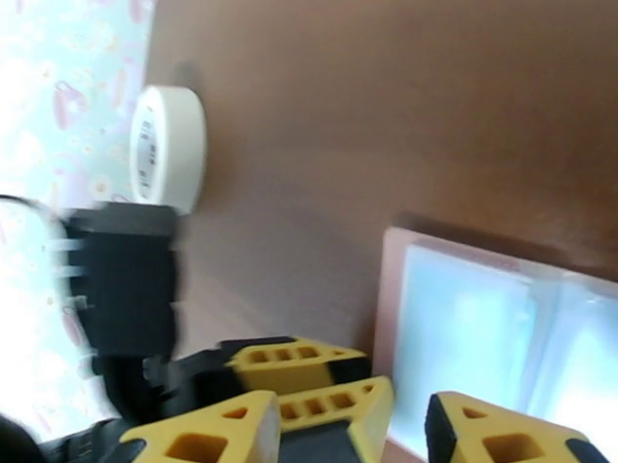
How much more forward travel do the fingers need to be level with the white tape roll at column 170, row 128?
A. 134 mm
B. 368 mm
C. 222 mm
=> C. 222 mm
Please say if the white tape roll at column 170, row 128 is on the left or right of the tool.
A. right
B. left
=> B. left
